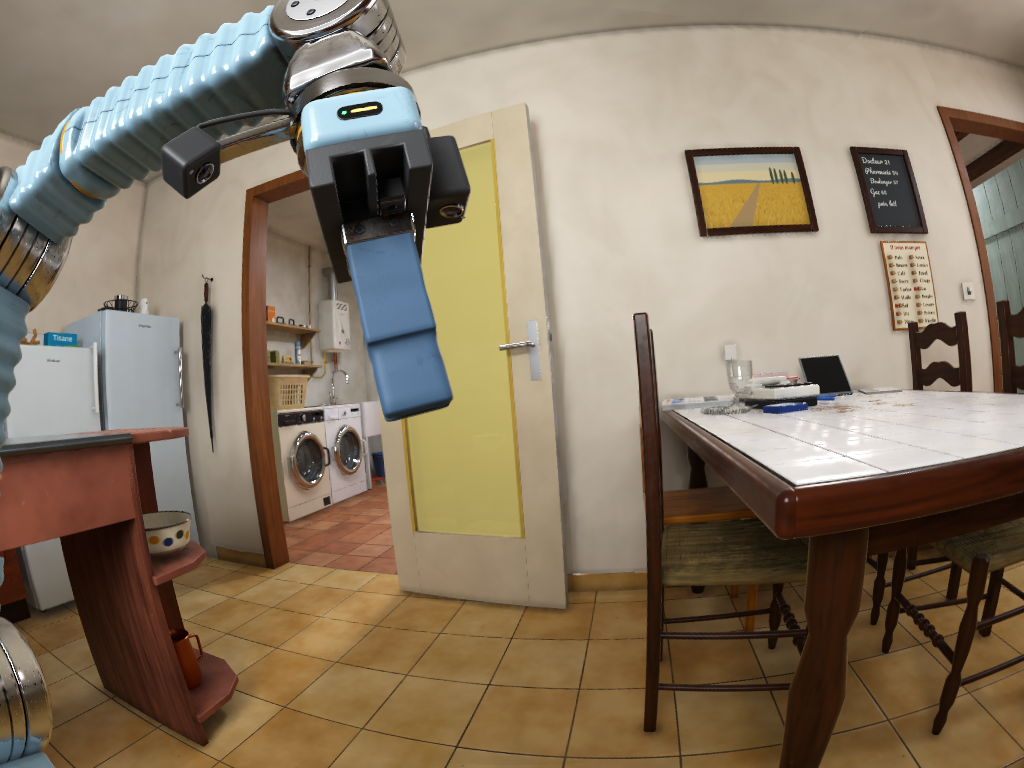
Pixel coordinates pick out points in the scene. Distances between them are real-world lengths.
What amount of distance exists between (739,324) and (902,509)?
1.55m

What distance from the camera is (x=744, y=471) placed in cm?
52.6

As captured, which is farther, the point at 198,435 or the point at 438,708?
the point at 198,435

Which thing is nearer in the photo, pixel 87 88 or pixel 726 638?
pixel 726 638

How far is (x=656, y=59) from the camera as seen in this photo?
1813 mm

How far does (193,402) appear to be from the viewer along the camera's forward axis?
2.41 metres

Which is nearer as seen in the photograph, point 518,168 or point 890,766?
point 890,766

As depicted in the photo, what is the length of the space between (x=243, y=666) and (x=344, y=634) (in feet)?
1.37

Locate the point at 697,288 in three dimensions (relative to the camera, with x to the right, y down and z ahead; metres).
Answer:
(0.735, -0.378, 1.803)

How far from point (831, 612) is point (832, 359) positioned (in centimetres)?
139.4

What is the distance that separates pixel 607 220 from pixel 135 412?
98.87 inches

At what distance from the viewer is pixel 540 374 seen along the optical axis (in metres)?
1.75

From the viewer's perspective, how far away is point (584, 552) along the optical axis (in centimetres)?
191.1

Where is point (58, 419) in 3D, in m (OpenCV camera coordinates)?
(-2.090, 0.164, 1.540)

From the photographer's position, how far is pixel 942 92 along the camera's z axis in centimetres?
145.3

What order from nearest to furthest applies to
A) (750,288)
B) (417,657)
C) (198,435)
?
(417,657) < (750,288) < (198,435)

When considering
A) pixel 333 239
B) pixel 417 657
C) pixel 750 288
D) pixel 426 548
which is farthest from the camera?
pixel 426 548

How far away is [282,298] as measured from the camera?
4.21 m

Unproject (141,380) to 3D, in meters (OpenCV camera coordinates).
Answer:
(-1.981, -0.019, 2.070)

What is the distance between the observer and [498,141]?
180.2 cm

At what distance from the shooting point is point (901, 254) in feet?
5.14

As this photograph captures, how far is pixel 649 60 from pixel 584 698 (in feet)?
8.16

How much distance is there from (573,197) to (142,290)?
2806mm
